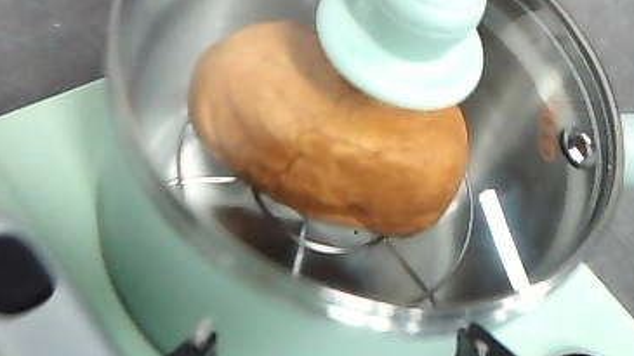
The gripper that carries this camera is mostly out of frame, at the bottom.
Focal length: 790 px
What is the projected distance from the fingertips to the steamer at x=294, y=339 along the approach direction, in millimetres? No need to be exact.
72 millimeters.

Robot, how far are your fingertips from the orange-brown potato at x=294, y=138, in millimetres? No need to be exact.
115 millimeters.

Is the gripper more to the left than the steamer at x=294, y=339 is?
No.

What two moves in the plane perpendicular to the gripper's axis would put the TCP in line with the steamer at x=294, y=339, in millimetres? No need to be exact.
13 millimeters to the left, then 44 millimeters down.

